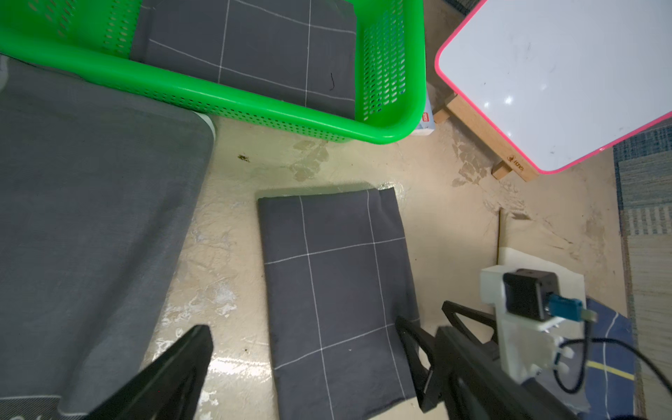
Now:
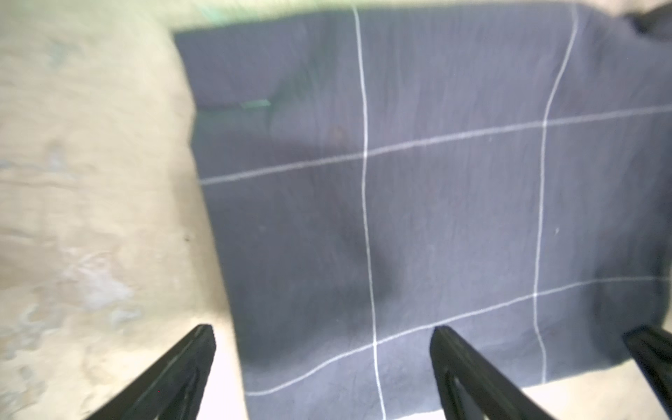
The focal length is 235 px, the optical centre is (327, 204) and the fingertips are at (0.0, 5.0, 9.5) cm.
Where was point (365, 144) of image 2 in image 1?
[307, 251]
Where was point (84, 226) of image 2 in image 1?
[225, 265]
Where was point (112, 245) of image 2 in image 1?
[233, 274]
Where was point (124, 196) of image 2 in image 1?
[243, 255]
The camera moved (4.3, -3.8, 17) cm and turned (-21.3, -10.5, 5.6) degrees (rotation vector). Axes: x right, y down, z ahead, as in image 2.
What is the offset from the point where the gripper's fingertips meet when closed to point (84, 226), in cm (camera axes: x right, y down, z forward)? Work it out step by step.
Same point in image 1: (225, 265)
Lens distortion: small
Without the rotation = (225, 265) rotated by (21.3, 10.5, -5.6) degrees = (277, 182)
Disparity in x = 277 − 84 = 193 px
Pixels from centre = 277 − 327 = -50 px
Depth = (focal length × move right − pixels from centre × move ahead) / disparity = (235 × 4.3 − (-50) × 17) / 193 = (1010.5 − (-850)) / 193 = 1860.5 / 193 = 9.6 cm
Right of the camera = (x − centre x) × depth / focal length = (84 − 327) × 9.6 / 235 = -9.9 cm
Down from the camera = (y − centre y) × depth / focal length = (226 − 204) × 9.6 / 235 = 0.9 cm
From the fingertips = (right, down, depth) − fingertips = (-9.9, 0.9, 9.6) − (0.0, 5.0, 9.5) = (-9.9, -4.1, 0.1) cm
Would closing now pinch that exact spot? no
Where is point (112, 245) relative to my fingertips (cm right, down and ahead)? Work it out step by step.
Same point in image 1: (233, 274)
Lens distortion: small
Without the rotation = (233, 274) rotated by (21.3, 10.5, -5.6) degrees = (286, 189)
Disparity in x = 286 − 112 = 174 px
Pixels from centre = 286 − 327 = -41 px
Depth = (focal length × move right − pixels from centre × move ahead) / disparity = (235 × 4.3 − (-41) × 17) / 174 = (1010.5 − (-697)) / 174 = 1707.5 / 174 = 9.8 cm
Right of the camera = (x − centre x) × depth / focal length = (112 − 327) × 9.8 / 235 = -9.0 cm
Down from the camera = (y − centre y) × depth / focal length = (245 − 204) × 9.8 / 235 = 1.7 cm
From the fingertips = (right, down, depth) − fingertips = (-9.0, 1.7, 9.8) − (0.0, 5.0, 9.5) = (-9.0, -3.3, 0.3) cm
Would closing now pinch that exact spot? no
